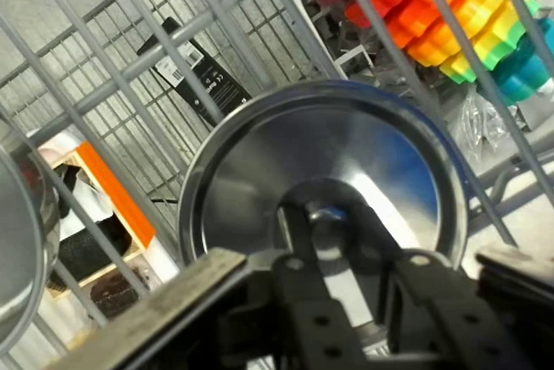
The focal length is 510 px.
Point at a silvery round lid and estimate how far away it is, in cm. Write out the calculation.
Position in the image: (324, 140)
Edge pixels: (189, 170), (460, 175)
Apparent size = √((460 − 189)² + (175 − 170)²) = 271 px
Physical size ≈ 9.4 cm
Distance from the camera = focal length × physical size ÷ apparent size = 510 × 9.4 ÷ 271 = 17.7 cm
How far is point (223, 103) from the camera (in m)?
0.622
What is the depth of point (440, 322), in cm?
9.6
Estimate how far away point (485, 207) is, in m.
0.186
